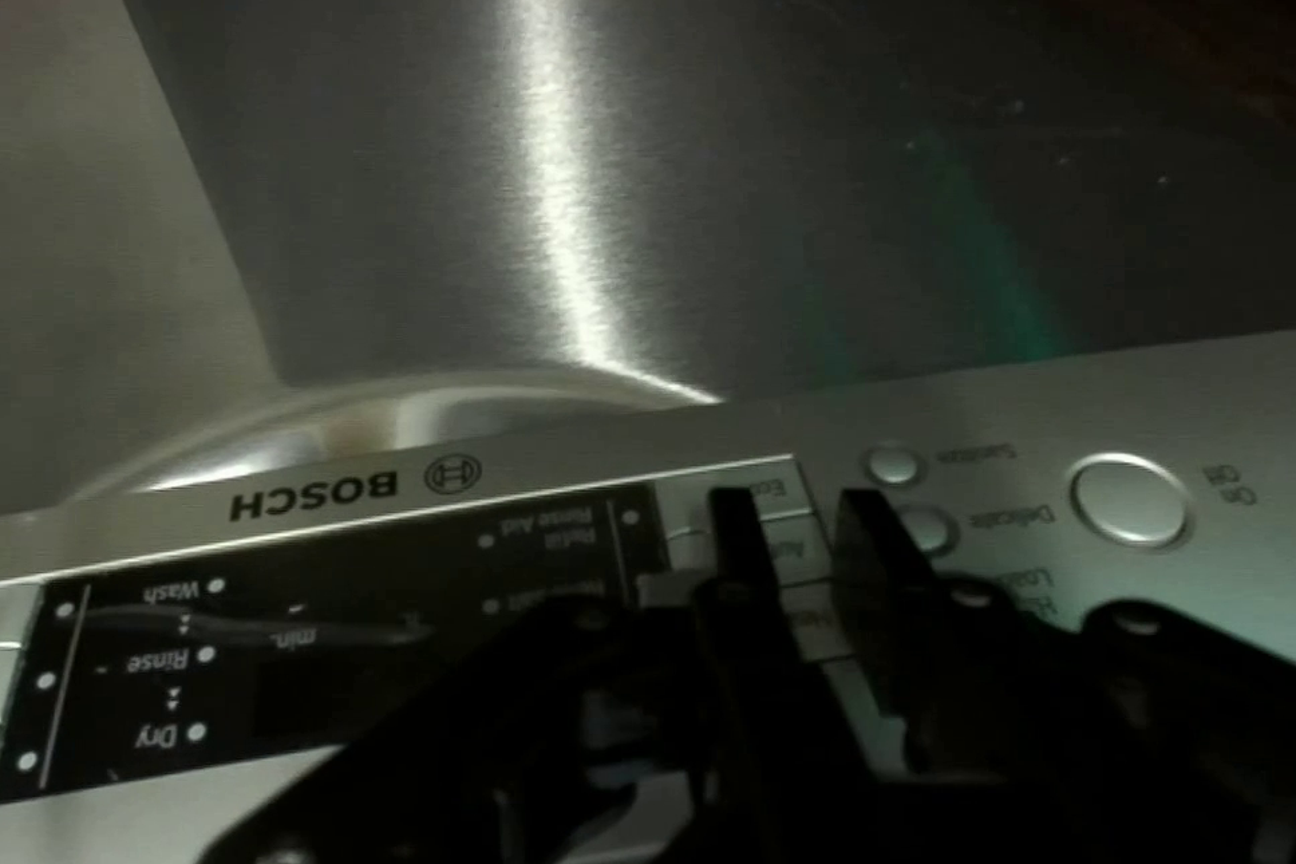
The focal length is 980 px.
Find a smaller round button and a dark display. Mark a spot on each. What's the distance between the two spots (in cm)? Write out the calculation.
Smaller round button: pixel (893, 465), depth ~ 19.6 cm
Dark display: pixel (214, 659), depth ~ 17.6 cm
Offset in the image plane ~ 13.2 cm
Depth offset = 19.6 - 17.6 = 2.0 cm
Total distance = sqrt(offset in the image plane**2 + depth offset**2) = sqrt(13.2**2 + 2.0**2) = 13.4 cm
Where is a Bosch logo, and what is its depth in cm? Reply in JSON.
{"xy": [453, 474], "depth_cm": 20.0}
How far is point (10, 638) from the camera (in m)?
0.182
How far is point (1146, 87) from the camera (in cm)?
35.0
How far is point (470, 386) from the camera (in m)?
0.253
